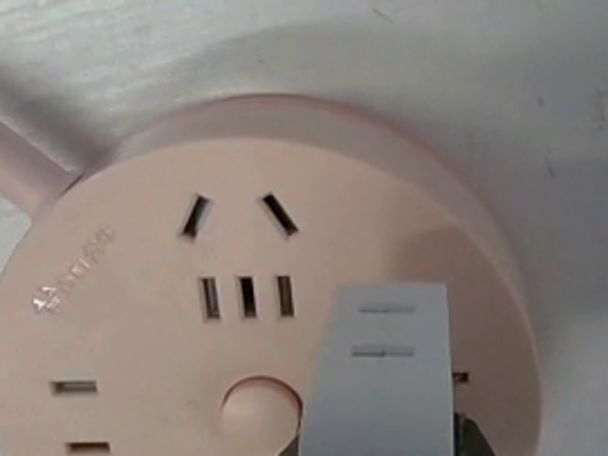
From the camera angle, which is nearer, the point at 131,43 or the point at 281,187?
the point at 281,187

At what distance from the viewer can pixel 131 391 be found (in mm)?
158

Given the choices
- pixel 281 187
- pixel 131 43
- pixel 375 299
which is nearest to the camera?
pixel 375 299

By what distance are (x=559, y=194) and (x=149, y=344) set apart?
80 millimetres

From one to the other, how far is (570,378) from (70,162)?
108mm

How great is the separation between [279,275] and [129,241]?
0.082 ft

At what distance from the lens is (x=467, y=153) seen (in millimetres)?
164

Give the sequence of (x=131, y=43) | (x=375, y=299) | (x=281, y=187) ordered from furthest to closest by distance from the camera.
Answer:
(x=131, y=43), (x=281, y=187), (x=375, y=299)

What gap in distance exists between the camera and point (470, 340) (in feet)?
0.49

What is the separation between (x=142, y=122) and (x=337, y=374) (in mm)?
81

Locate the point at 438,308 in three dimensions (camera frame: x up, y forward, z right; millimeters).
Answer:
(-11, 121, 19)

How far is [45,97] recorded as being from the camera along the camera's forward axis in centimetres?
17.2

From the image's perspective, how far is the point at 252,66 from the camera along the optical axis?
0.540 feet

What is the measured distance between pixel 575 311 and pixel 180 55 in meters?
0.09

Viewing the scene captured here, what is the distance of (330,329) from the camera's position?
0.12 m

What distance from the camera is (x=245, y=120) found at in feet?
0.50

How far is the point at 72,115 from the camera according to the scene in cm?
17.2

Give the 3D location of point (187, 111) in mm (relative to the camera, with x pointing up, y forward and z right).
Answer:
(21, 167, -21)

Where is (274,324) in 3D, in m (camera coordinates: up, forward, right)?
(-0.017, 0.151, -0.005)

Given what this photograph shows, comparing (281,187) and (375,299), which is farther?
(281,187)

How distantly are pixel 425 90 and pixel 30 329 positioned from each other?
81 millimetres

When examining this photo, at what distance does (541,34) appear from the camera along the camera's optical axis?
0.511ft

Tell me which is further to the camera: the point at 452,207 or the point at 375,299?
the point at 452,207
